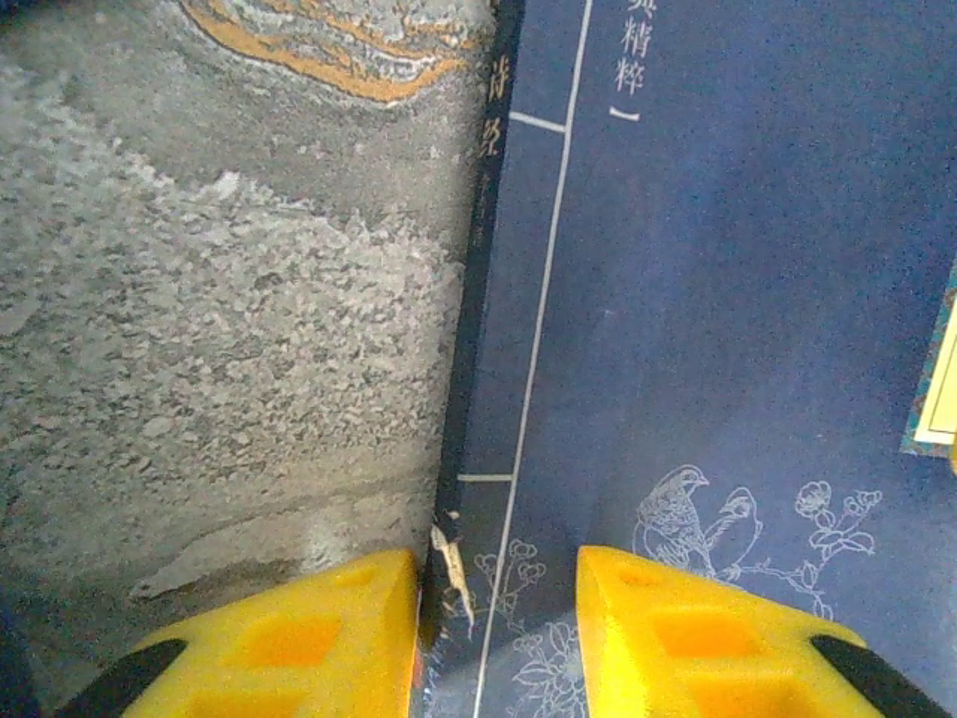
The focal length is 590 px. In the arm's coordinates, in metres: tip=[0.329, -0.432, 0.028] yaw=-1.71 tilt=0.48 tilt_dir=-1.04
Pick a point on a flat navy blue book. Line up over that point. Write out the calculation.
Flat navy blue book: at (718, 299)
Where the gripper would land: (494, 580)
Offset right in the image ≈ 0.036 m
Offset up in the image ≈ 0.043 m
Image right, in the arm's axes = (cos(yaw), sin(yaw)) = (cos(-1.71), sin(-1.71)) = (-0.139, -0.990)
Image up, in the arm's axes = (-sin(yaw), cos(yaw)) = (0.990, -0.139)
Move = offset right * image right + offset up * image up = 0.036 * (-0.139, -0.990) + 0.043 * (0.990, -0.139) = (0.038, -0.042) m
New position = tip + move = (0.329, -0.432) + (0.038, -0.042) = (0.367, -0.474) m
Length of the move = sqrt(0.038^2 + (-0.042)^2) = 0.057 m
Lined up before the move (within 0.02 m)? 0.057 >= 0.02, so no
